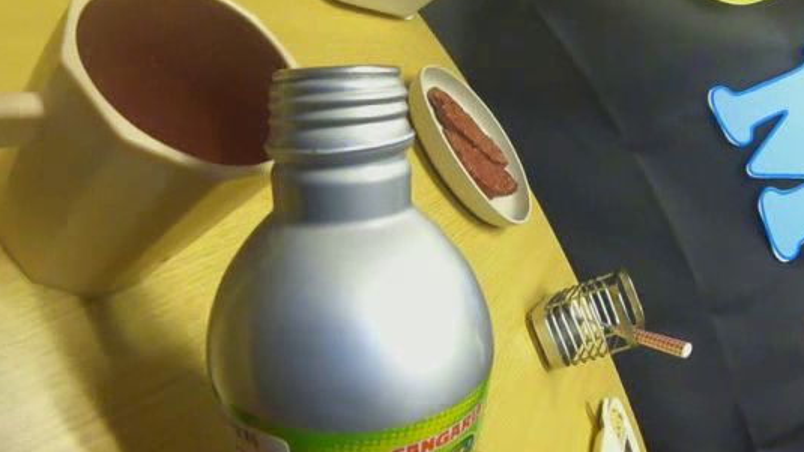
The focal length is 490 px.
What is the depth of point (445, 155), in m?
0.44
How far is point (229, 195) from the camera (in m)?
0.15
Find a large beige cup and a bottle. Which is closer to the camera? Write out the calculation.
Large beige cup: pixel (139, 132), depth ≈ 11.6 cm
Bottle: pixel (352, 343), depth ≈ 8.3 cm
Comparison: 8.3 < 11.6
Closer to the camera: bottle
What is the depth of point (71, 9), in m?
0.11
